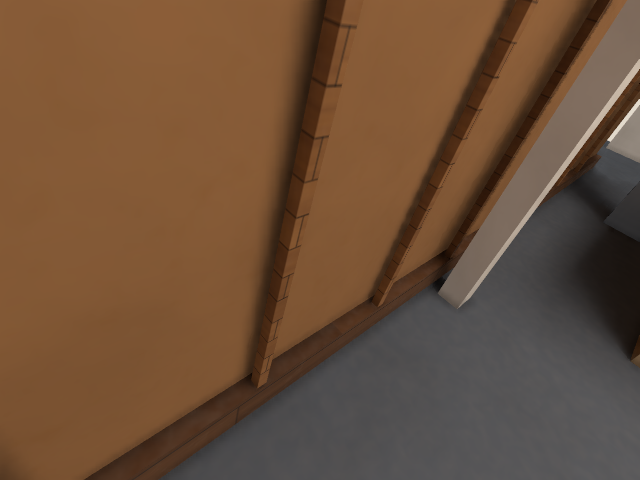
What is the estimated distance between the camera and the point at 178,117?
15.45 inches

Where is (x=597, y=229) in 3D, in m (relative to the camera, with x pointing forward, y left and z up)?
(2.386, -1.846, 0.070)

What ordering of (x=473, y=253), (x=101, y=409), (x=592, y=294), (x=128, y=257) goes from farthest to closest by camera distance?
(x=592, y=294)
(x=473, y=253)
(x=101, y=409)
(x=128, y=257)

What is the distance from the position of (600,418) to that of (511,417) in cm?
35.9

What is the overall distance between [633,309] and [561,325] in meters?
0.545

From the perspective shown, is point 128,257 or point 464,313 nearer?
point 128,257

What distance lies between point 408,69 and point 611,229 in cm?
258.5

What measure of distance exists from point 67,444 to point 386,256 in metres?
0.870

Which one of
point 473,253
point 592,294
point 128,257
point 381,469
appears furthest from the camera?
point 592,294

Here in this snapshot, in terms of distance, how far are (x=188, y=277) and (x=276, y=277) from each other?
0.174 m

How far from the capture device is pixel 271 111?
0.474 meters

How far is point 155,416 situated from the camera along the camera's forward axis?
75.3 centimetres

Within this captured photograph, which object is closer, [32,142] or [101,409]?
[32,142]

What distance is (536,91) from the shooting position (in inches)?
44.82

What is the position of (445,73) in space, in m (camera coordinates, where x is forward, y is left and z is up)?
(0.708, -0.248, 0.328)

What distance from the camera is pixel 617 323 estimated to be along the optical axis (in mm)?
1670

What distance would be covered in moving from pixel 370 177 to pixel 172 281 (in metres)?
0.438

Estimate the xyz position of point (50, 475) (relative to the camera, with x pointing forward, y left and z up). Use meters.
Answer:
(0.630, 0.473, -0.413)

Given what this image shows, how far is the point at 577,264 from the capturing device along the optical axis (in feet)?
6.528

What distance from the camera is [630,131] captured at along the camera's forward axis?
12.646 ft

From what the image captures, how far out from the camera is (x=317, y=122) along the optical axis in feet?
1.577

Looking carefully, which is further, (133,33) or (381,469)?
(381,469)

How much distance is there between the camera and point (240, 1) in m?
0.363
